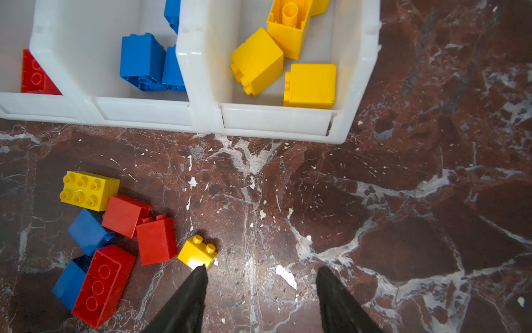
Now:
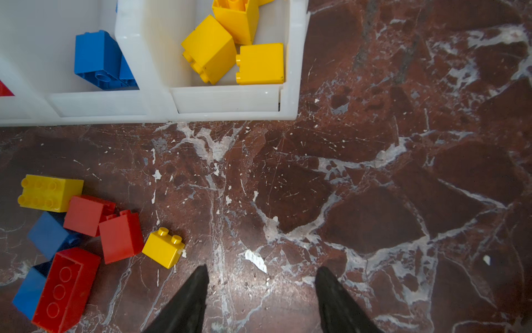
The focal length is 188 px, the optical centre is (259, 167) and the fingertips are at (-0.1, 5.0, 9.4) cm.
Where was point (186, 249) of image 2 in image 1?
[218, 257]
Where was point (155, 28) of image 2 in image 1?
[213, 44]
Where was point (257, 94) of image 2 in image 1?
[308, 118]
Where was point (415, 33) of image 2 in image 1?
[471, 61]
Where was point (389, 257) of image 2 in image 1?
[420, 288]
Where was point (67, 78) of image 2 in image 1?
[110, 78]
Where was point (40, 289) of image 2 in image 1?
[80, 283]
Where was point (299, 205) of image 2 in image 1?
[334, 227]
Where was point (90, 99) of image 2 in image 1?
[136, 106]
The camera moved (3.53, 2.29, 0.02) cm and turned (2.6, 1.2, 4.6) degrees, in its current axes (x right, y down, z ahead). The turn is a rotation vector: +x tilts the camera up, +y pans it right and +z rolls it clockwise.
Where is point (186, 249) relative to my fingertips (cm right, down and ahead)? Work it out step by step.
Match in image 1: (218, 257)
Lens distortion: small
Corrected for the turn = (218, 257) rotated by (-2.6, -1.2, -4.6) degrees = (221, 271)
Shift in x = 221 - 186 = 35 px
Pixels from centre = 221 - 259 = -38 px
Depth = (focal length × move right - pixels from centre × move ahead) / shift = (188 × 3.53 - (-38) × 0.02) / 35 = (663.64 - (-0.76)) / 35 = 664.4 / 35 = 19.0 cm
Right of the camera ≈ -7.4 cm
Down from the camera ≈ 7.7 cm
From the fingertips = (right, down, depth) - fingertips = (-7.4, 7.7, 19.0) - (-0.1, 5.0, 9.4) = (-7.3, 2.7, 9.6) cm
If I closed now, would that point be between the fingertips? no
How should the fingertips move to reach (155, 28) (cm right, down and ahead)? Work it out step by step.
Match in image 1: (213, 44)
Lens distortion: small
Corrected for the turn = (213, 44) rotated by (-2.6, -1.2, -4.6) degrees = (201, 59)
Shift in x = 201 - 155 = 46 px
Pixels from centre = 201 - 259 = -58 px
Depth = (focal length × move right - pixels from centre × move ahead) / shift = (188 × 3.53 - (-58) × 0.02) / 46 = (663.64 - (-1.16)) / 46 = 664.8 / 46 = 14.5 cm
Right of the camera ≈ -8.0 cm
Down from the camera ≈ -10.0 cm
From the fingertips = (right, down, depth) - fingertips = (-8.0, -10.0, 14.5) - (-0.1, 5.0, 9.4) = (-7.9, -15.0, 5.1) cm
If I closed now, would that point be between the fingertips? no
